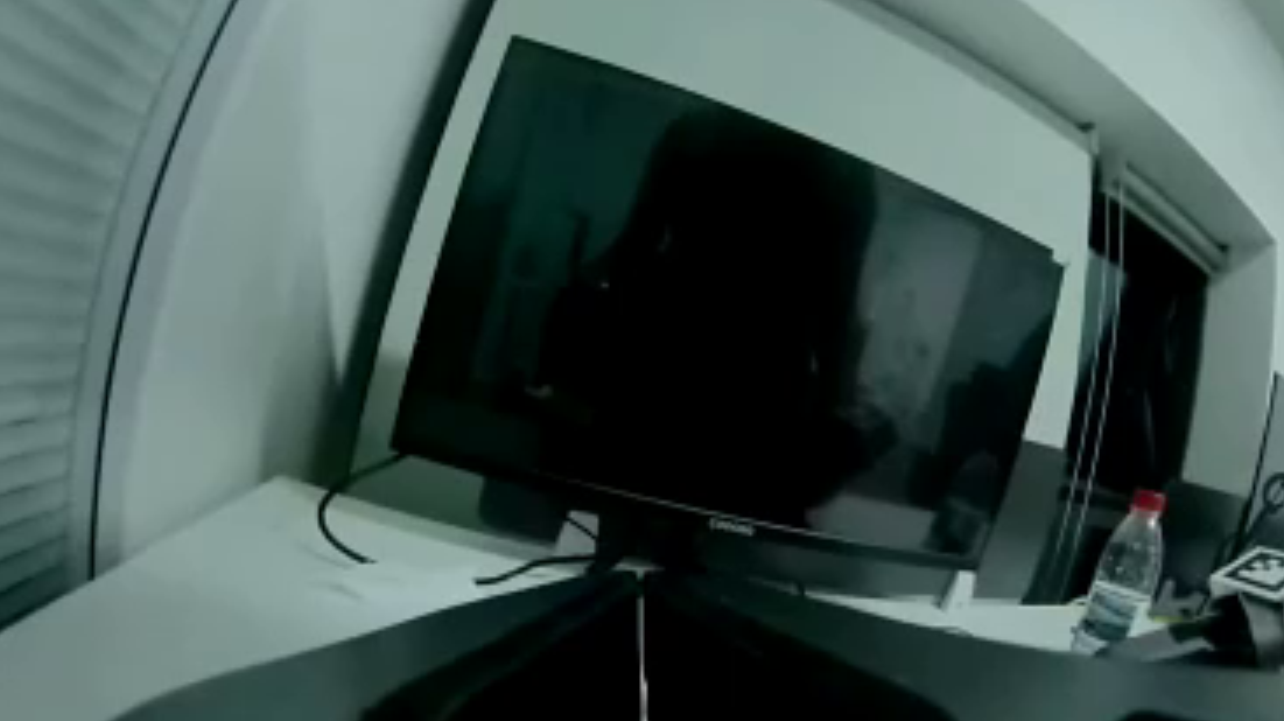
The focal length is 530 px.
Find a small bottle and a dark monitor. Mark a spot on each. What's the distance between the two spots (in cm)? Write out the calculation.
Small bottle: pixel (1107, 624), depth ~ 37.1 cm
Dark monitor: pixel (687, 313), depth ~ 45.2 cm
Difference in the image plane ~ 51.0 cm
Depth difference = 45.2 - 37.1 = 8.1 cm
Distance = sqrt(difference in the image plane**2 + depth difference**2) = sqrt(51.0**2 + 8.1**2) = 51.6 cm
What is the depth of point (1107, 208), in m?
1.162
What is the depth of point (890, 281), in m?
0.478
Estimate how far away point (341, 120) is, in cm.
53.3
